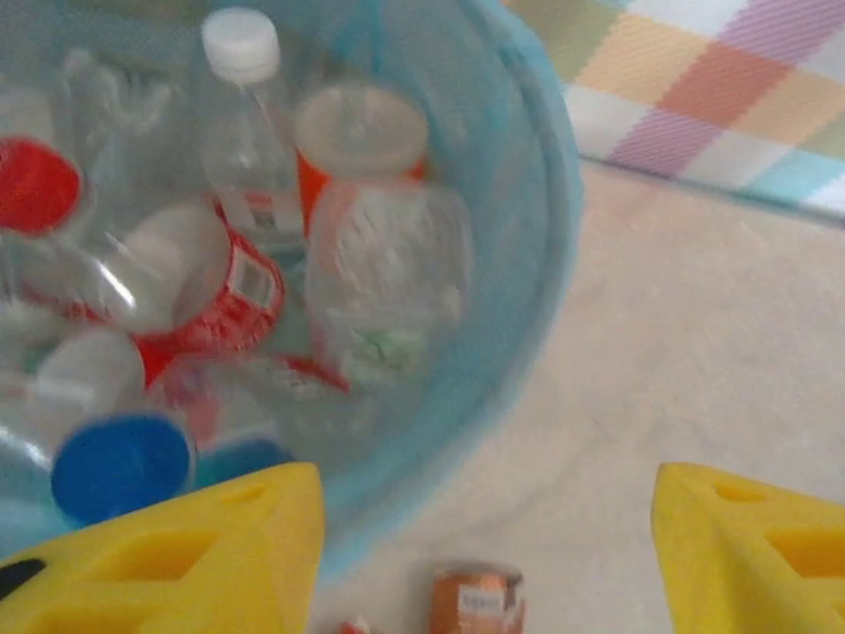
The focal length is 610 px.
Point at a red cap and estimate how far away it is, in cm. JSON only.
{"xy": [39, 180], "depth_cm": 19.8}
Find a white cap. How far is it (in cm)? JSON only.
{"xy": [237, 34], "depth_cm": 26.8}
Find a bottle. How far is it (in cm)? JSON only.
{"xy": [248, 150], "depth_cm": 30.6}
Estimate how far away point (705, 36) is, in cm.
49.9
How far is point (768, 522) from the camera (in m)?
0.070
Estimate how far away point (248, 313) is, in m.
0.278
